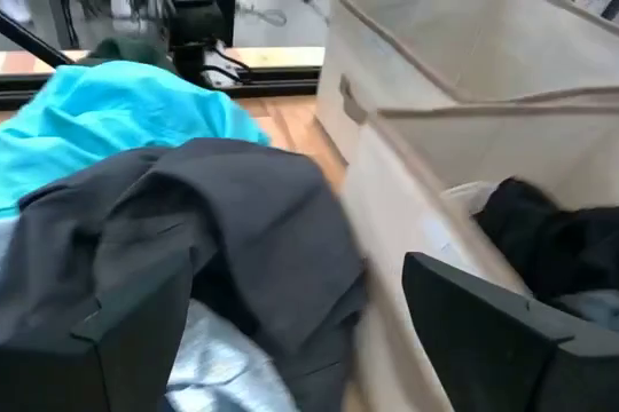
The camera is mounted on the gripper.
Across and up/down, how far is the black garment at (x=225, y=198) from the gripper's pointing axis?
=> 1.6 in to the left; 1.2 in down
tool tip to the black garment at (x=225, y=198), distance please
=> approx. 6.3 in
